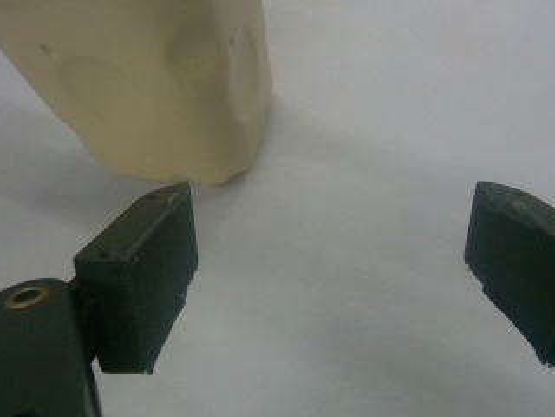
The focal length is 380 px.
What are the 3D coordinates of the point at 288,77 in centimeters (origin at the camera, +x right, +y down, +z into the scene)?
(0.7, -7.9, 22.6)

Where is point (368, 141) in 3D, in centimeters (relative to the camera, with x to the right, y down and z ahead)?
(4.8, -3.5, 19.5)

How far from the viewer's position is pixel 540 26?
229 mm

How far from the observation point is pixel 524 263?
7.5 cm

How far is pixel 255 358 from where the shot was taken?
5.71 inches

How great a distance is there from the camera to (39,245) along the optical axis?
7.19 inches

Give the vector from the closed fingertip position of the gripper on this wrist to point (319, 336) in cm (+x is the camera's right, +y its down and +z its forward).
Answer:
(0.0, 4.3, 3.5)

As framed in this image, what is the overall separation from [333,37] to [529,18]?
130 millimetres

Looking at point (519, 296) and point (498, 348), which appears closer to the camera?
point (519, 296)

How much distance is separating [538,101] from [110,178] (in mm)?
234

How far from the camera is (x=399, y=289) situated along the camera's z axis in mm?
152

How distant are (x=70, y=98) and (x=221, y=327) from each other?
10.3 cm

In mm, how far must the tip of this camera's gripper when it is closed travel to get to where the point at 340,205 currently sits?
66

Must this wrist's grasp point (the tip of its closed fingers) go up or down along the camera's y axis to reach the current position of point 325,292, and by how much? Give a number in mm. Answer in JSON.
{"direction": "down", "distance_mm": 28}

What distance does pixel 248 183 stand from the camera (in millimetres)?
188

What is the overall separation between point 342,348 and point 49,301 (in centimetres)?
10.6

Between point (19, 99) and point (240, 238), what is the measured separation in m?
0.172

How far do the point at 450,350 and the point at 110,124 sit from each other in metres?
0.157

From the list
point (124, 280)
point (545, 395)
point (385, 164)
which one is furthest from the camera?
point (385, 164)

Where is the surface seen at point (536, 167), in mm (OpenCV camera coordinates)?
(127, -20, 175)

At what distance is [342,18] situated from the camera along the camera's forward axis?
252 mm

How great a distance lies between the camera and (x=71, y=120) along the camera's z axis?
0.156 meters

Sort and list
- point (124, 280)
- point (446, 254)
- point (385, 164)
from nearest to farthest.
point (124, 280), point (446, 254), point (385, 164)

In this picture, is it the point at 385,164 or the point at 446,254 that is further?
the point at 385,164

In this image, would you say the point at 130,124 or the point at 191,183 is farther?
the point at 191,183

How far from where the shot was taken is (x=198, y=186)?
190 millimetres

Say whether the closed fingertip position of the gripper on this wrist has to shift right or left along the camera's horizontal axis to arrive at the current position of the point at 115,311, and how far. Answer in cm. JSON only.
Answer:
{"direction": "left", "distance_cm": 4.7}
